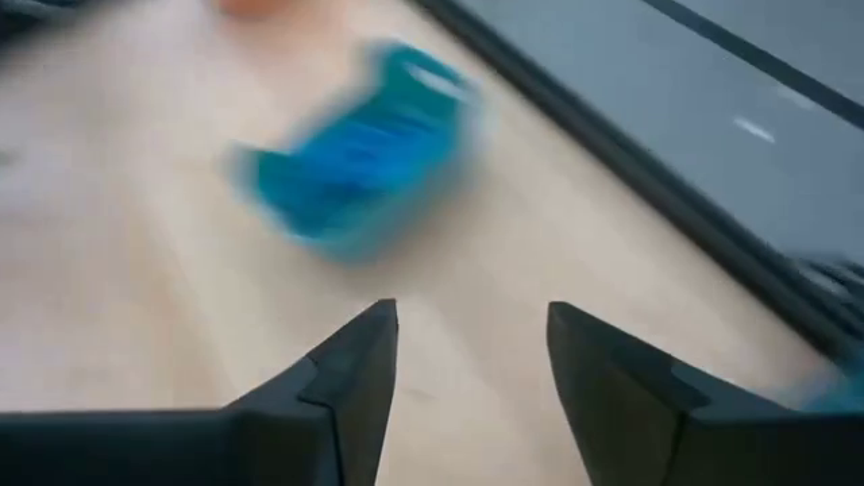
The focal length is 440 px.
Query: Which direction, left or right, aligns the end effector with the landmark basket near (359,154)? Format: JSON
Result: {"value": "left"}
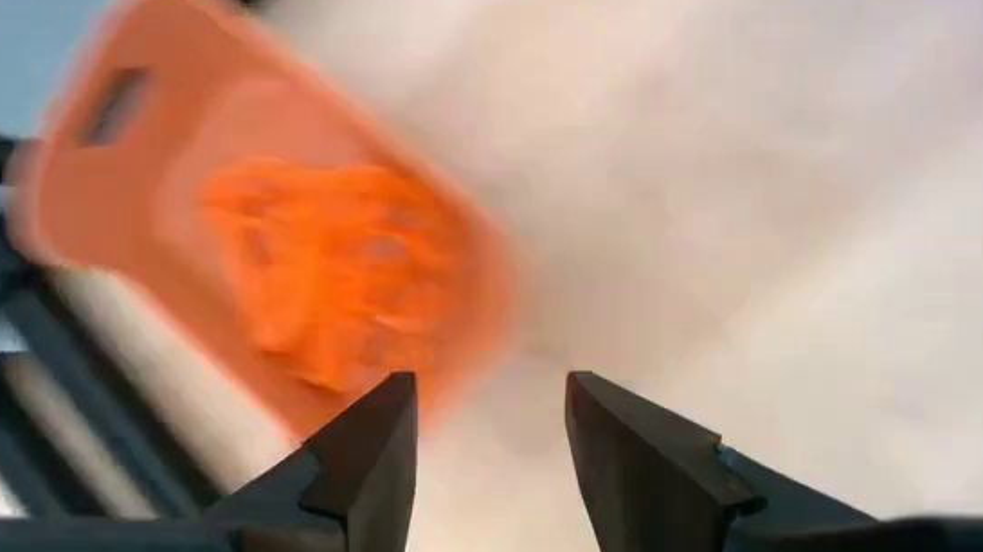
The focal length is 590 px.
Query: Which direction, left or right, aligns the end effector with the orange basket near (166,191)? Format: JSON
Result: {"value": "left"}
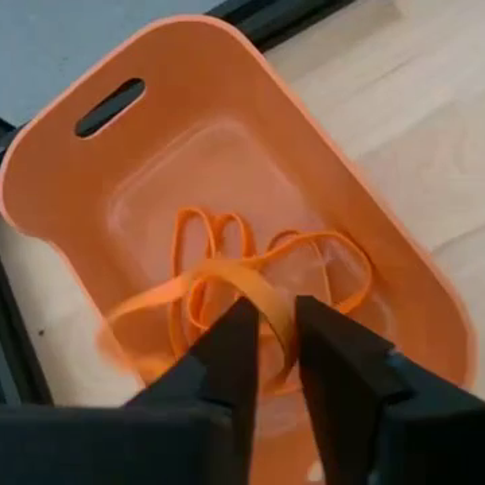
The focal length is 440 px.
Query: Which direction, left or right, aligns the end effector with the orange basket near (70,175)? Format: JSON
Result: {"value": "left"}
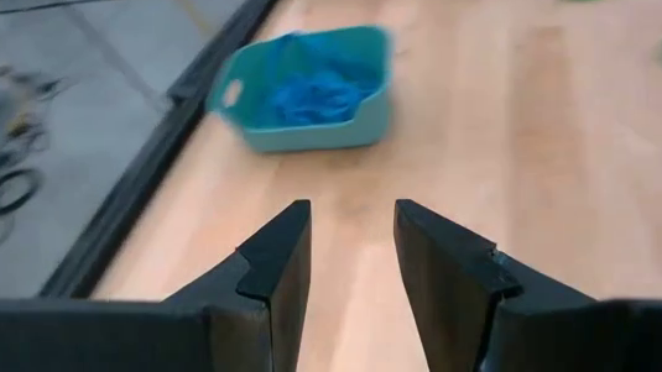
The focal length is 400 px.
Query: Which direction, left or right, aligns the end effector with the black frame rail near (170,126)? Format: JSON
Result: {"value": "left"}
